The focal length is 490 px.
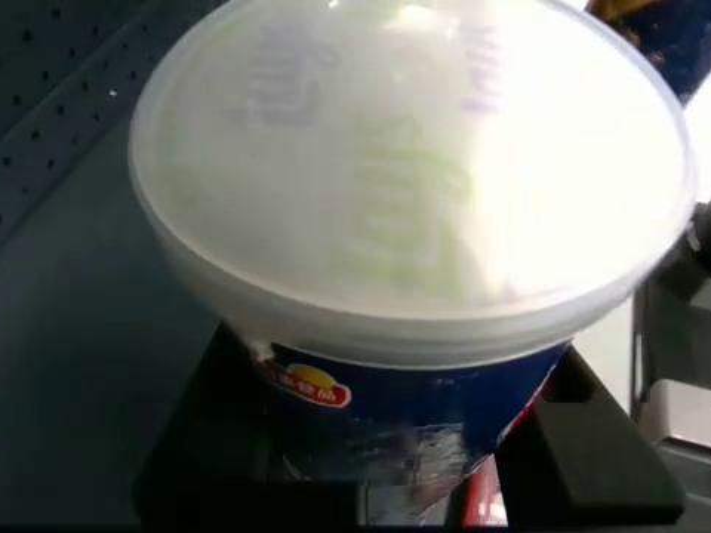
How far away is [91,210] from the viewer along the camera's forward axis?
0.298m

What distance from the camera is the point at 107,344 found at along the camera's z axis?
0.248 meters

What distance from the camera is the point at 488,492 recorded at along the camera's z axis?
0.749 ft

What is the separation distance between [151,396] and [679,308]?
448 millimetres

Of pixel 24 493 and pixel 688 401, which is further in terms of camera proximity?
pixel 688 401

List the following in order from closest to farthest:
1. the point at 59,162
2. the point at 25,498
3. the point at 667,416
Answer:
1. the point at 25,498
2. the point at 59,162
3. the point at 667,416

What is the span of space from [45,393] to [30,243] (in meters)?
0.098

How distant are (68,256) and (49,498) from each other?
0.132 m

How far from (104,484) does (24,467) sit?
0.124 feet

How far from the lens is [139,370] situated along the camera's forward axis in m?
0.242

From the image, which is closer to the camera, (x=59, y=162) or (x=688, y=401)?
(x=59, y=162)

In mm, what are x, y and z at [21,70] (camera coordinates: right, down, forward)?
(-192, -113, 273)

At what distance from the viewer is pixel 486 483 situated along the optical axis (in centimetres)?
22.9

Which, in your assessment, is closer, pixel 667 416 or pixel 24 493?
pixel 24 493

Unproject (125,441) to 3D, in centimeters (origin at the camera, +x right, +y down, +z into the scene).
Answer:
(-10.8, 8.3, 22.3)

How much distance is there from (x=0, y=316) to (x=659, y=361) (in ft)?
1.581

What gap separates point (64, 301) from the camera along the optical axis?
0.852 ft

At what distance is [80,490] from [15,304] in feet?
0.364

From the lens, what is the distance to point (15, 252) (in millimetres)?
274

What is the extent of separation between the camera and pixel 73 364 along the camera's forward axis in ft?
0.789

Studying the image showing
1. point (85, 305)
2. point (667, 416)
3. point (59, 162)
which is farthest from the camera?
point (667, 416)

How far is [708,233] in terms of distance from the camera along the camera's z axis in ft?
1.452

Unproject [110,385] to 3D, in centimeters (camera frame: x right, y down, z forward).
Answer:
(-12.2, 6.0, 23.7)
